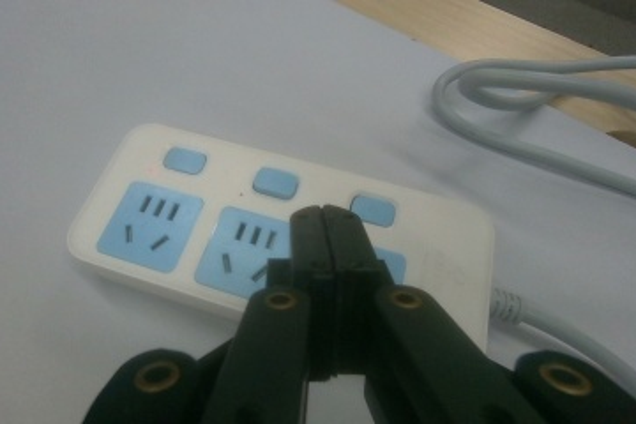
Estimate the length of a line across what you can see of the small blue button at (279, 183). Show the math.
True size ≈ 1.9 cm
Edge pixels: (255, 178), (298, 188)
Size in pixels = √((298 - 255)² + (188 - 178)²) = 44 px
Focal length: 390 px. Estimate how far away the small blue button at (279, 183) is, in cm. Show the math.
Depth = focal length × true size / size in pixels = 390 × 1.9 / 44 = 16.8 cm
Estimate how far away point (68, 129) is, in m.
0.213
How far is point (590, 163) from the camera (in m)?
0.206
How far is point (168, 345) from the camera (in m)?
0.163
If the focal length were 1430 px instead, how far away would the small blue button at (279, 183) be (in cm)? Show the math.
Depth = focal length × true size / size in pixels = 1430 × 1.9 / 44 = 61.8 cm
